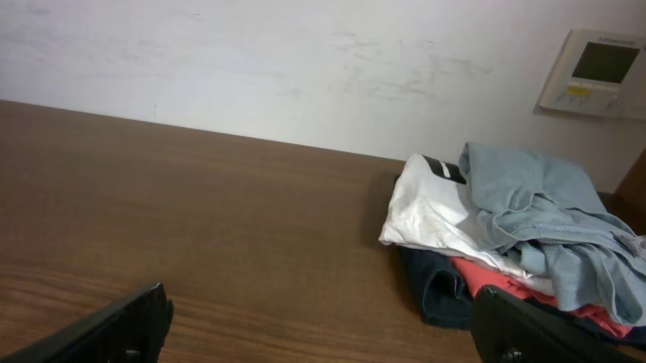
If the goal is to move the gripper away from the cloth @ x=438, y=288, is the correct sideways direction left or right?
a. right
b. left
b

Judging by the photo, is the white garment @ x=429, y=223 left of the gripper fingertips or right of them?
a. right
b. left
a

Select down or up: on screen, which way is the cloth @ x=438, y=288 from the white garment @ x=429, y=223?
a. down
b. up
a

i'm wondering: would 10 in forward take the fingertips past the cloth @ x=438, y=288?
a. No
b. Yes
b

